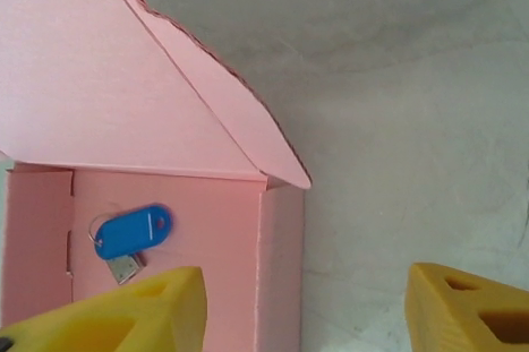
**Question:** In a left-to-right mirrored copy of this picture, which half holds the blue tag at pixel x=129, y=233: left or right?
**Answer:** right

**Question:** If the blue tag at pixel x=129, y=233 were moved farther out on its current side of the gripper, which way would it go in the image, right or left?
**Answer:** left

